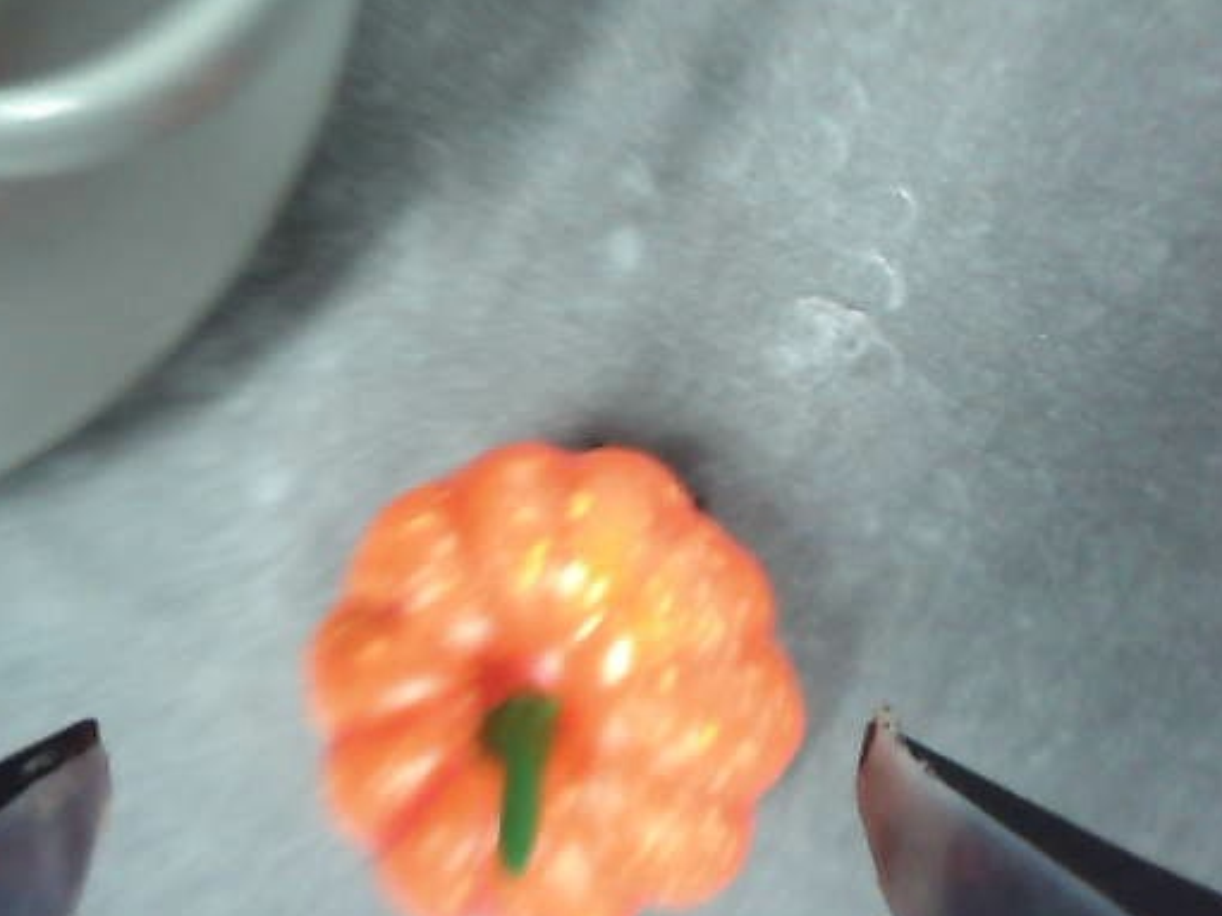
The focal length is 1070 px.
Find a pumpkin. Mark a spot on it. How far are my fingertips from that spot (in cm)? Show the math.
Where the fingertips would meet: pixel (486, 750), depth ≈ 13.4 cm
Pumpkin: pixel (558, 692), depth ≈ 16.6 cm
Ahead = object depth − fingertip depth = 16.6 − 13.4 = 3.2 cm
Right of the fingertips ≈ 1.1 cm
Down from the fingertips ≈ -0.3 cm
Total distance = √(ahead² + right² + down²) = √(3.2² + 1.1² + (-0.3)²) = 3.4 cm
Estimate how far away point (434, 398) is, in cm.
22.3
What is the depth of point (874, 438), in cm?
21.4
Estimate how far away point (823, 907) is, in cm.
20.7
